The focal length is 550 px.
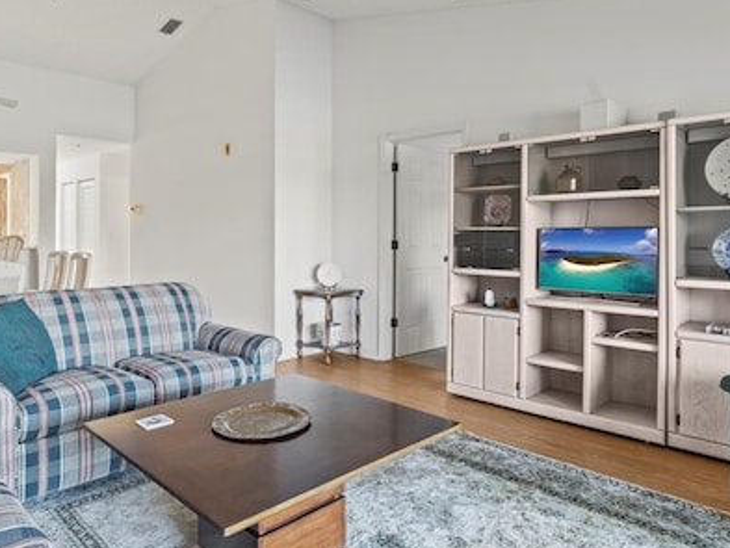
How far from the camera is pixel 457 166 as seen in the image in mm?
4252

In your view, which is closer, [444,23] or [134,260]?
[444,23]

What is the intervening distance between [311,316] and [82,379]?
292 cm

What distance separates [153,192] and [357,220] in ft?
9.56

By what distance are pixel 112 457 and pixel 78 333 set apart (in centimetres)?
79

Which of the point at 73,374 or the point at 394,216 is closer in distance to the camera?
the point at 73,374

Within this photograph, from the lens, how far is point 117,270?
25.1 ft

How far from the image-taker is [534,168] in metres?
3.86

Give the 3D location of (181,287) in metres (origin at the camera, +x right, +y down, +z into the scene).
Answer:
(-1.24, 0.08, 3.68)

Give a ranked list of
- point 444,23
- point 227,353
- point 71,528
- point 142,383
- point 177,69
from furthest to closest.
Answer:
point 177,69 > point 444,23 > point 227,353 > point 142,383 > point 71,528

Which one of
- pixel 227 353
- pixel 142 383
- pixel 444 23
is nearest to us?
pixel 142 383

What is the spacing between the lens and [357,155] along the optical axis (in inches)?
212

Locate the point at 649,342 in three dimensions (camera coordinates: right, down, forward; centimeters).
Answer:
(168, 40, 336)

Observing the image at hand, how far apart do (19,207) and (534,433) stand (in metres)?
6.45

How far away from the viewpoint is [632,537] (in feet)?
7.49

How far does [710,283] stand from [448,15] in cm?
299

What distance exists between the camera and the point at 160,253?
21.7ft

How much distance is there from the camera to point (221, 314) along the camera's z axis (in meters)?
5.70

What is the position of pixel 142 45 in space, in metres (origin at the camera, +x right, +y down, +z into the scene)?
(-2.60, -2.66, 6.17)

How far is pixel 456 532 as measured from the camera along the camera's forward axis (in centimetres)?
230

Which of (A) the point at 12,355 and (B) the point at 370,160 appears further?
(B) the point at 370,160

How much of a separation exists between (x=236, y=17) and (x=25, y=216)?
359cm

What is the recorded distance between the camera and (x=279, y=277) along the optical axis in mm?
5151
